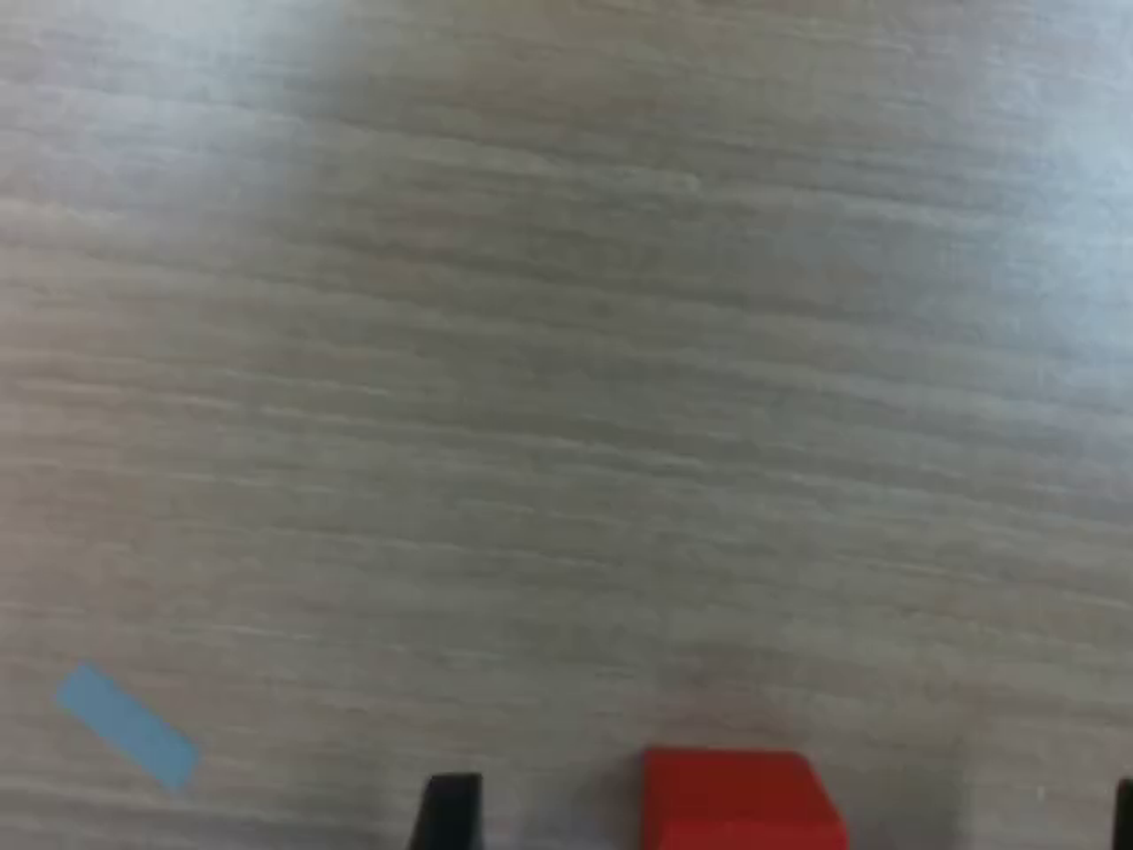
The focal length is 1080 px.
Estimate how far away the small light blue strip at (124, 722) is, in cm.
16.1
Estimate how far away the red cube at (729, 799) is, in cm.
15.3
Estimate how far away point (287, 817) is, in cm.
16.7
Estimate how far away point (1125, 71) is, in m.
0.163
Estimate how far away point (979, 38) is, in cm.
16.1
